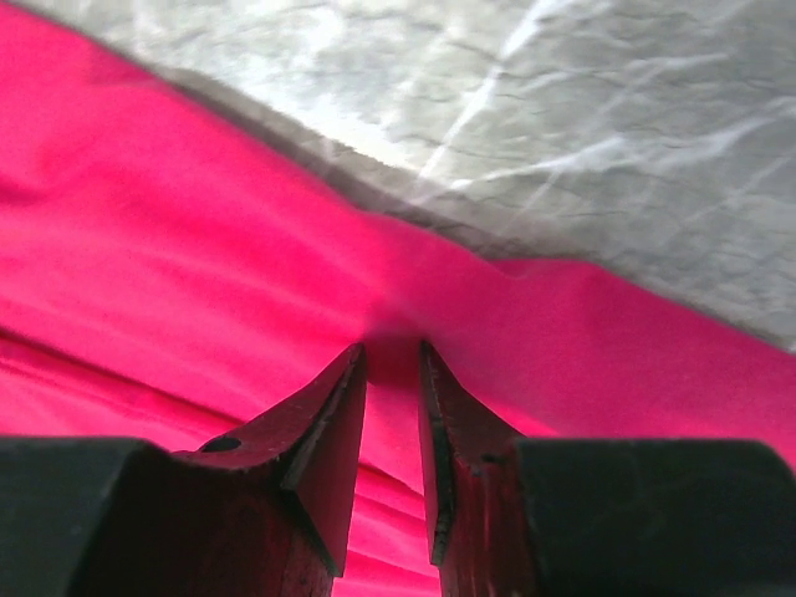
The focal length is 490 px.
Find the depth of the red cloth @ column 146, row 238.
13.6 centimeters
